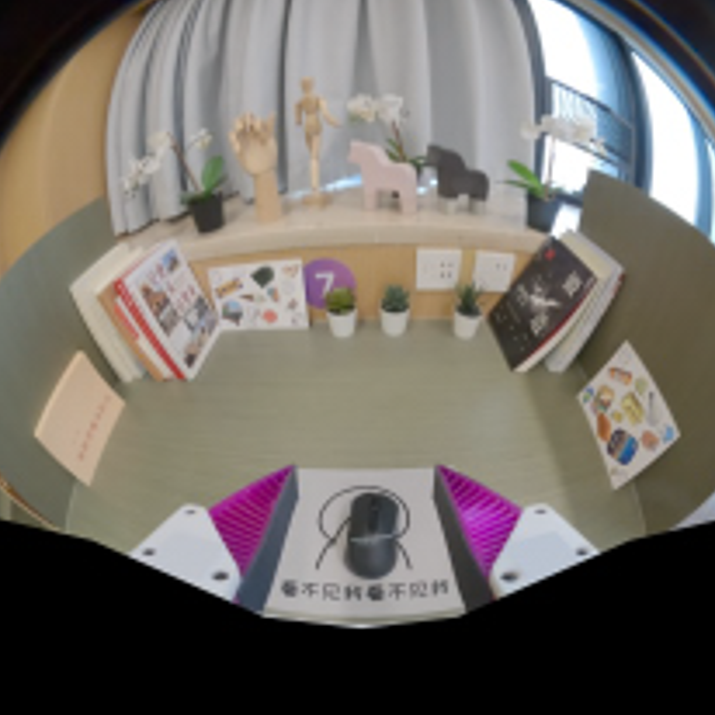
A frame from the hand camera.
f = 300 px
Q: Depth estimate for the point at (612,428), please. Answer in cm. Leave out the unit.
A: 35.6
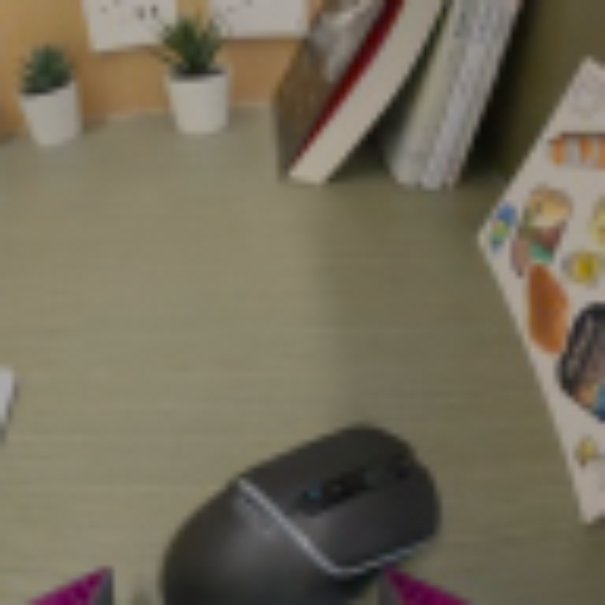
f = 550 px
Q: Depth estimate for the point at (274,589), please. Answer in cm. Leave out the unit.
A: 16.3
